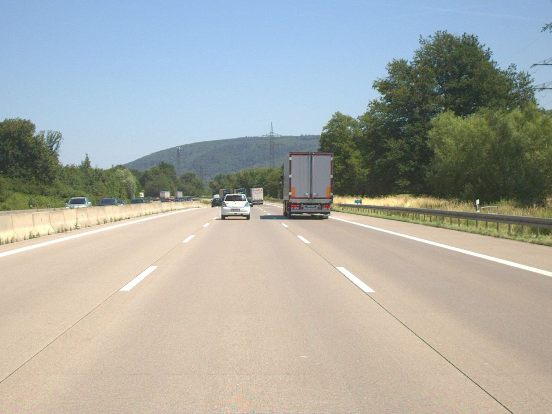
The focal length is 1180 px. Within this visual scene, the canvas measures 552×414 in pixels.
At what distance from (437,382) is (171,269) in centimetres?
1358

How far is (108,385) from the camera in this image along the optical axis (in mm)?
9167

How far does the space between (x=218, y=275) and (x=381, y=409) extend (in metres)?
13.2

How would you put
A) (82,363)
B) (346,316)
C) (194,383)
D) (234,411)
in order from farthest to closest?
(346,316) → (82,363) → (194,383) → (234,411)

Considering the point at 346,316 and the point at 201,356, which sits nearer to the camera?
the point at 201,356

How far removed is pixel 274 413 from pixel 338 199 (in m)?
60.9

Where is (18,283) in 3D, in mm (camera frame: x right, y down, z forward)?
(-4147, 1227, 18994)

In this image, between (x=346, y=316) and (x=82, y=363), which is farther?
(x=346, y=316)

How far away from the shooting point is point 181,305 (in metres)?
15.9

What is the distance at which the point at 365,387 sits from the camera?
9.13 metres

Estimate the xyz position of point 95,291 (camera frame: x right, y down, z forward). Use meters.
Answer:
(-2.70, 1.26, 17.67)

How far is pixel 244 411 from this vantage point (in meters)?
8.23

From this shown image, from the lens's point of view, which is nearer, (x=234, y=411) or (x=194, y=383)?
(x=234, y=411)

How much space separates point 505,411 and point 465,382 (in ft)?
4.09

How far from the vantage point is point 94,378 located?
31.5ft

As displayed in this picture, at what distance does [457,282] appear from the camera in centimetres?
1995

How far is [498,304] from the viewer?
52.4ft

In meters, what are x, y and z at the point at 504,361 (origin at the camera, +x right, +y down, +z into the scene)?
(2.06, 1.38, 10.68)

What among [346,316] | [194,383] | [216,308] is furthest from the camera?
[216,308]

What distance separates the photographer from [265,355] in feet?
35.9

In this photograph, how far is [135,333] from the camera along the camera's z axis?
499 inches

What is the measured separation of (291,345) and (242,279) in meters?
8.80

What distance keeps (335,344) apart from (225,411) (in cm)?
369
